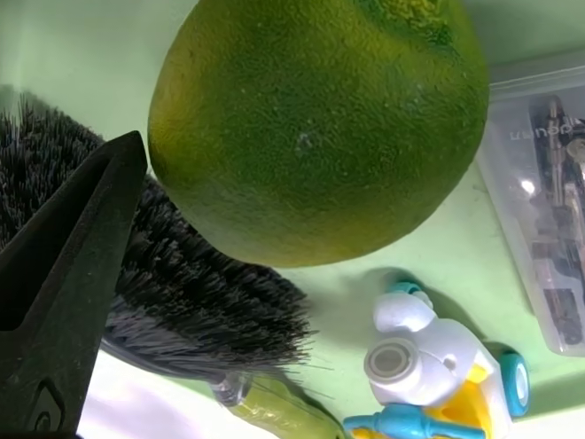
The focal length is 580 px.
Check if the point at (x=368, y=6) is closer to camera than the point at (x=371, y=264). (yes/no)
yes
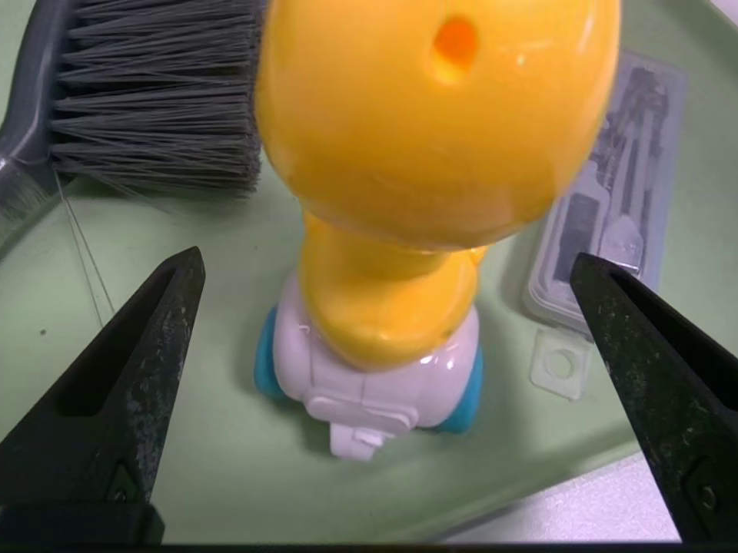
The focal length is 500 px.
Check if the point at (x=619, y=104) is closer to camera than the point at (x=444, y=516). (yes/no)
no
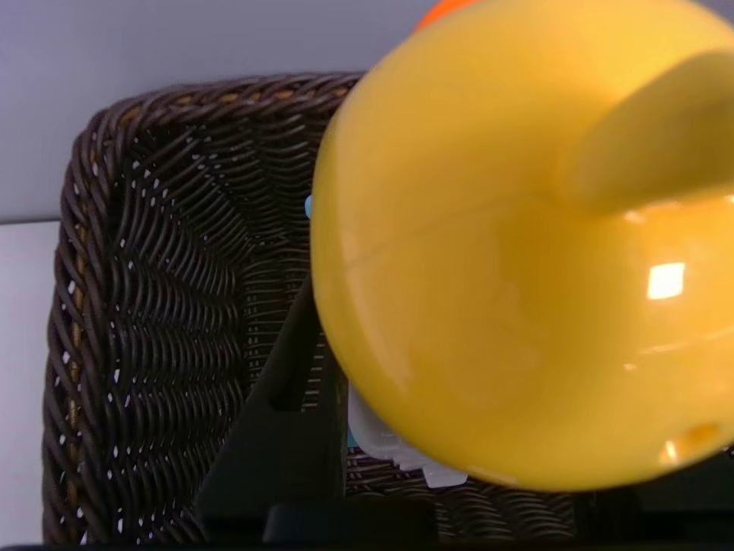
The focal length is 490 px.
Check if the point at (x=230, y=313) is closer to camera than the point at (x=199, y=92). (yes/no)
no
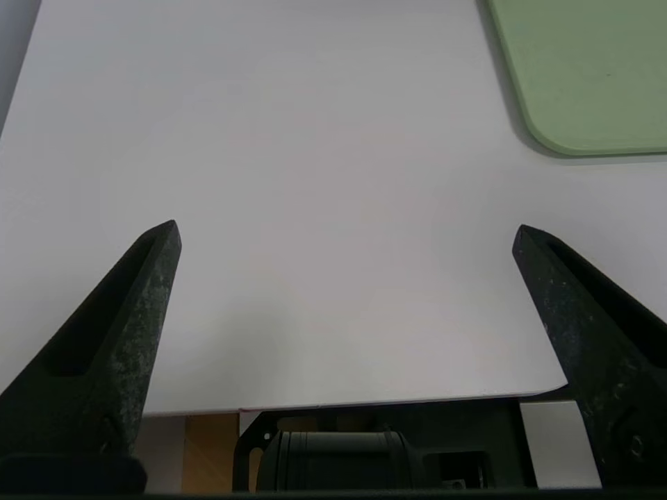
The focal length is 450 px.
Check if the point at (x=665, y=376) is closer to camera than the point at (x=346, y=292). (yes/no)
yes
